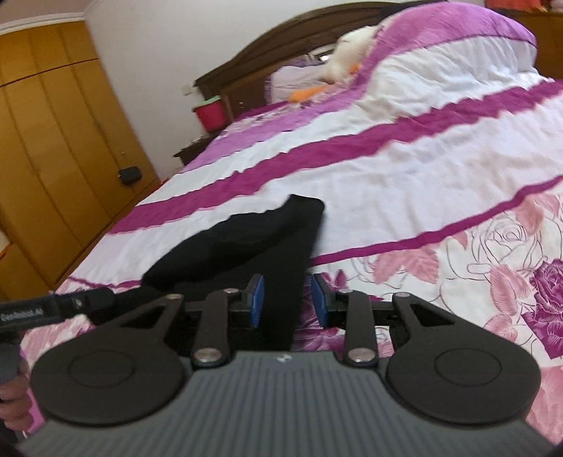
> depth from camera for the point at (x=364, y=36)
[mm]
about 1075 mm
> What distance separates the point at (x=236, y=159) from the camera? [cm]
about 82.3 cm
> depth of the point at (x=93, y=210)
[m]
about 1.759 m
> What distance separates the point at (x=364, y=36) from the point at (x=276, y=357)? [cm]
about 146.3 cm
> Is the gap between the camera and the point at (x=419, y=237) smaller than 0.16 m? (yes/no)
no
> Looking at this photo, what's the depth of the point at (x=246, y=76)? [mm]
about 1865 mm
